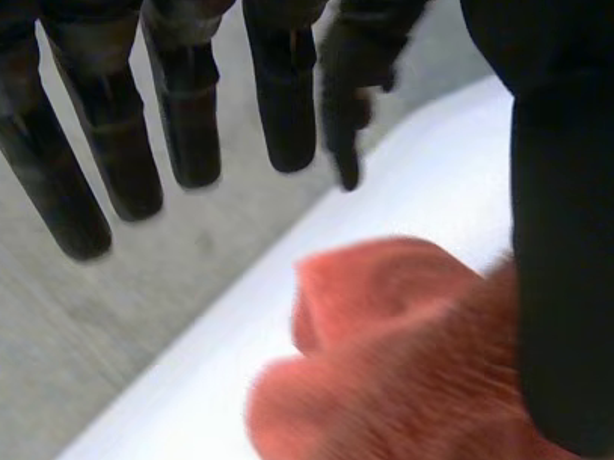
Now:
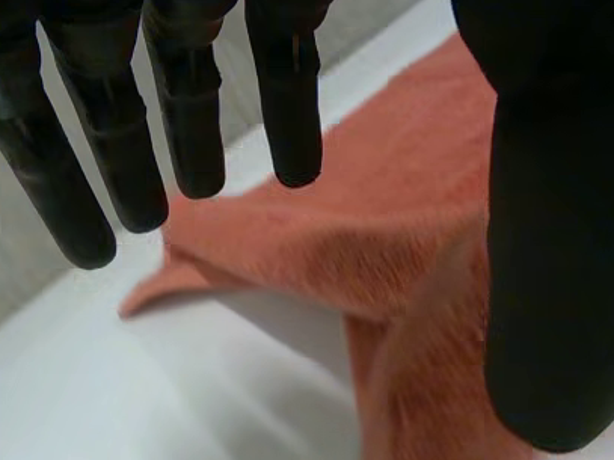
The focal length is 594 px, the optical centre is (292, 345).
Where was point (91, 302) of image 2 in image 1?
out of view
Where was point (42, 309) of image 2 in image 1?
out of view
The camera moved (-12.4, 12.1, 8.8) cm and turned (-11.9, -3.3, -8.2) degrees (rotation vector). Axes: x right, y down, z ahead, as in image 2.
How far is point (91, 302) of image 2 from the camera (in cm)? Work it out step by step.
Same point in image 1: out of view, so can't triangulate
Estimated depth ≈ 50.1 cm
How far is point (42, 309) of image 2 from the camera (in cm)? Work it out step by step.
Same point in image 1: out of view, so can't triangulate
Estimated depth ≈ 56.6 cm
